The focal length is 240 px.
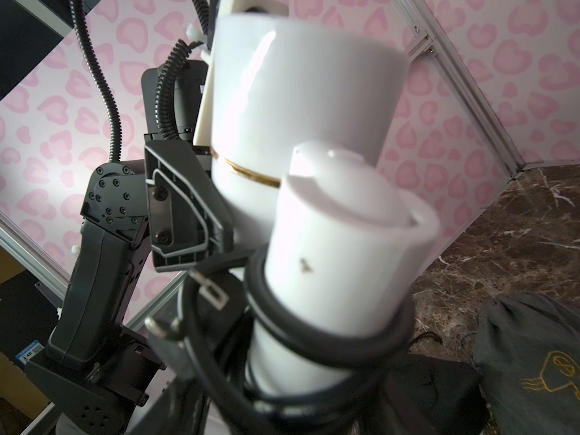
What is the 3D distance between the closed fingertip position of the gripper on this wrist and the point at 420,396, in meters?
0.337

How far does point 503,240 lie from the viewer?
520mm

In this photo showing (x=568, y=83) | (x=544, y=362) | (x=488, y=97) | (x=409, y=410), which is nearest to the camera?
(x=409, y=410)

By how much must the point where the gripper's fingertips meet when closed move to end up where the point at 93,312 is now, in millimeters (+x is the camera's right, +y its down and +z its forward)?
(-208, 44, 157)

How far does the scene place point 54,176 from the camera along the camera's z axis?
536mm

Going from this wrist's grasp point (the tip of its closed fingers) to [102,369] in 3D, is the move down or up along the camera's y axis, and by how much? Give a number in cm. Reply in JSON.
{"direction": "down", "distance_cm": 12.1}

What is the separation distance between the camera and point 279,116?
72 mm

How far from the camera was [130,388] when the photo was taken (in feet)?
0.945

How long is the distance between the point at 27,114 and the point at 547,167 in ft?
3.864

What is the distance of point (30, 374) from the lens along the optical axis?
9.91 inches

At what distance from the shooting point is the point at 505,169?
0.683 m

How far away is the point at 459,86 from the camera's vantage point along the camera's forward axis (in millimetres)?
623

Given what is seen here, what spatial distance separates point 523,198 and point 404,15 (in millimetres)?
478

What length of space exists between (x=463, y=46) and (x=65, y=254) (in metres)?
1.041

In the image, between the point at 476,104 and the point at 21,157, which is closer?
the point at 21,157

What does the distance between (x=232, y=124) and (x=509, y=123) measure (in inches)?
31.54

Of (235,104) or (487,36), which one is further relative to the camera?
(487,36)

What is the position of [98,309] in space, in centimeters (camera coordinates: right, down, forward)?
(-20.6, 9.2, 25.1)

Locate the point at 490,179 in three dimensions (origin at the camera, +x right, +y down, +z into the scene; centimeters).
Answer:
(54.4, -9.7, 69.0)

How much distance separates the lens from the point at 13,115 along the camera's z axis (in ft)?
1.686

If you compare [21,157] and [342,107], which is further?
[21,157]

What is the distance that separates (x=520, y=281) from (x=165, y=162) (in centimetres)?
57.4

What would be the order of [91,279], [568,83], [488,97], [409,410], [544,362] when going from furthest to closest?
[488,97], [568,83], [544,362], [91,279], [409,410]

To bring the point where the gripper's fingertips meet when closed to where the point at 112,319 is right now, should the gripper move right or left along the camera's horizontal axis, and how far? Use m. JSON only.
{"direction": "left", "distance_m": 0.197}

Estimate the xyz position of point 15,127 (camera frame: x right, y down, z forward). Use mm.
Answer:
(-615, -188, 517)

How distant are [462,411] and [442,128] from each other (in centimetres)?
59.2

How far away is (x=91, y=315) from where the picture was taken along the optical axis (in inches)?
9.95
